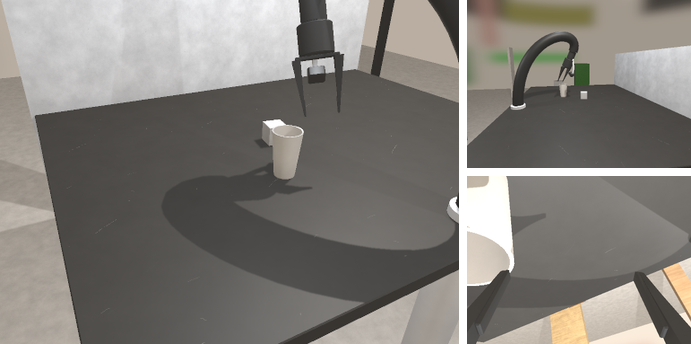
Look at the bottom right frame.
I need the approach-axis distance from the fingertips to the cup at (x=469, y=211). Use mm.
31 mm.
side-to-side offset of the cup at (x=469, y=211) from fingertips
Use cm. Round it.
6 cm left.
